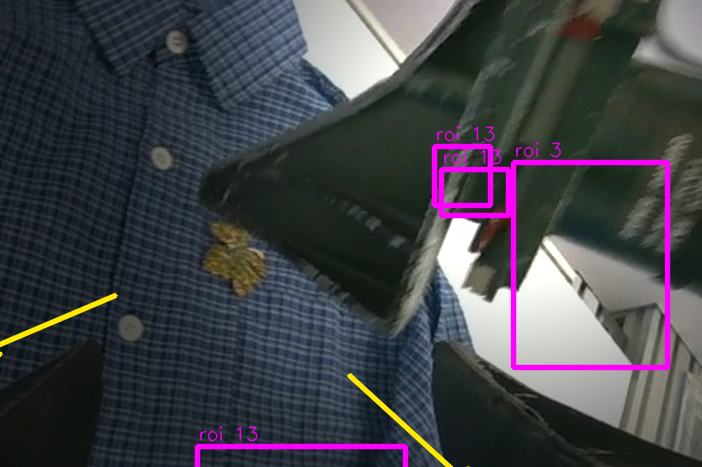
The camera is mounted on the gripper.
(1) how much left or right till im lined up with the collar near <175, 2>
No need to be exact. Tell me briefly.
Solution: Close to 2in to the left.
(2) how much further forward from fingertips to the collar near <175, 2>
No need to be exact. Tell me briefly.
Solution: Still 11in.
